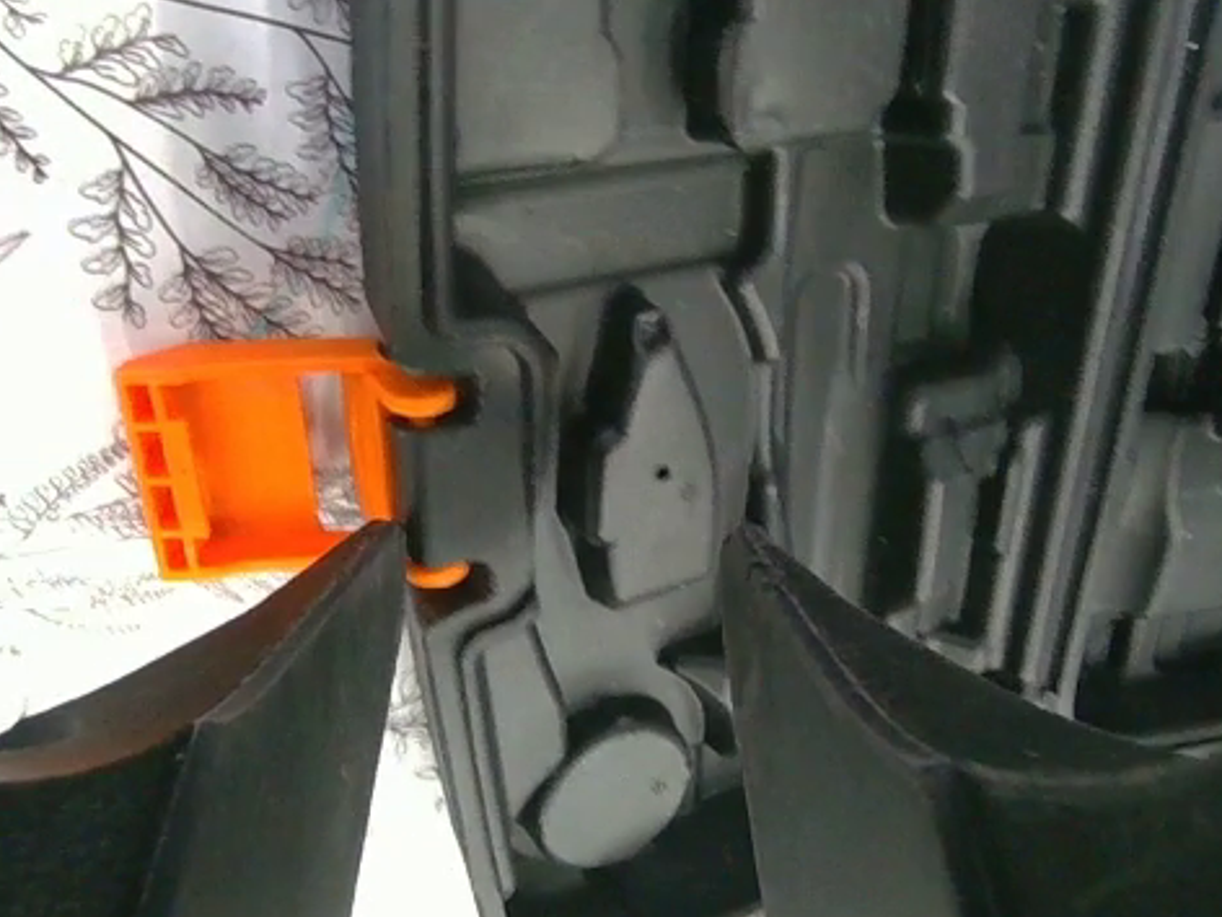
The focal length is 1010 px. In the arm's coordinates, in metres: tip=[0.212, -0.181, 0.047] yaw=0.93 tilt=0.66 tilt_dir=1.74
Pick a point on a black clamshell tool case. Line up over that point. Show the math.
Black clamshell tool case: at (884, 174)
Where the gripper would land: (540, 522)
Offset right in the image ≈ 0.076 m
Offset up in the image ≈ 0.044 m
Image right, in the arm's axes = (cos(yaw), sin(yaw)) = (cos(0.93), sin(0.93)) = (0.598, 0.802)
Image up, in the arm's axes = (-sin(yaw), cos(yaw)) = (-0.802, 0.598)
Move = offset right * image right + offset up * image up = 0.076 * (0.598, 0.802) + 0.044 * (-0.802, 0.598) = (0.010, 0.087) m
Target = tip + move = (0.212, -0.181) + (0.010, 0.087) = (0.222, -0.094) m
Length of the move = sqrt(0.010^2 + 0.087^2) = 0.088 m
Lined up before the move (within 0.02 m)? 0.088 >= 0.02, so no
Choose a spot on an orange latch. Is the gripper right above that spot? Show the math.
Orange latch: at (211, 413)
Where the gripper would land: (540, 522)
Offset right in the image ≈ -0.041 m
Offset up in the image ≈ 0.015 m
Image right, in the arm's axes = (cos(yaw), sin(yaw)) = (cos(0.93), sin(0.93)) = (0.598, 0.802)
Image up, in the arm's axes = (-sin(yaw), cos(yaw)) = (-0.802, 0.598)
Move = offset right * image right + offset up * image up = -0.041 * (0.598, 0.802) + 0.015 * (-0.802, 0.598) = (-0.037, -0.024) m
Target = tip + move = (0.212, -0.181) + (-0.037, -0.024) = (0.175, -0.205) m
Length of the move = sqrt((-0.037)^2 + (-0.024)^2) = 0.044 m
Lined up (within 0.02 m)? 0.044 >= 0.02, so no
